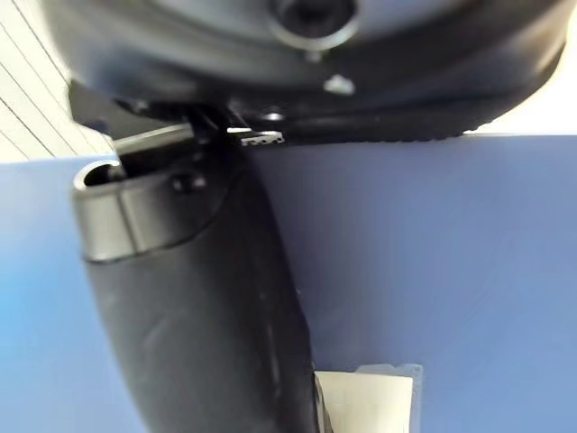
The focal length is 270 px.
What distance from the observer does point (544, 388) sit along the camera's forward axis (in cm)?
11.8

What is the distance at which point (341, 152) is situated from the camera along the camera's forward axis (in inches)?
4.08

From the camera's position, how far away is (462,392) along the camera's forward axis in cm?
11.9

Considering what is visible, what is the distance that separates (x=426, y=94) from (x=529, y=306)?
0.108 meters

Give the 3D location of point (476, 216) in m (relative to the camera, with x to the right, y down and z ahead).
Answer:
(0.071, -0.002, 0.107)

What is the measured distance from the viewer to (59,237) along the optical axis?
12.4cm

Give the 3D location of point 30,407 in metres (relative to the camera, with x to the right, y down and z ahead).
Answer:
(-0.137, 0.097, 0.137)

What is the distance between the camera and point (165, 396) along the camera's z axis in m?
0.061

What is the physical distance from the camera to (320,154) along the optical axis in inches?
4.14

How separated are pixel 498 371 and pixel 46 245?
0.685 ft

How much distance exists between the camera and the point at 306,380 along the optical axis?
0.079 m

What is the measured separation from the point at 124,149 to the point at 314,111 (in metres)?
0.044

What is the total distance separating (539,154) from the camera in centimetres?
10.3

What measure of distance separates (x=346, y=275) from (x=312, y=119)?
66mm

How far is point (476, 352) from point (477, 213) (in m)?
0.060

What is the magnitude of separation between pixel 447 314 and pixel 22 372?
20.6 cm

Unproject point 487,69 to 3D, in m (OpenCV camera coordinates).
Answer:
(0.035, -0.027, 0.049)

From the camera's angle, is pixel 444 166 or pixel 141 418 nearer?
pixel 141 418

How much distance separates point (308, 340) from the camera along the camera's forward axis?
8.8cm

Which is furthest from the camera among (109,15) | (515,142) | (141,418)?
(515,142)

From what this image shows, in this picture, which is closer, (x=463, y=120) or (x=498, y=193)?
(x=463, y=120)

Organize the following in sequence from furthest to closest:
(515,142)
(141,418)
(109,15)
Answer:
1. (515,142)
2. (141,418)
3. (109,15)

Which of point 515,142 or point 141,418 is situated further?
point 515,142
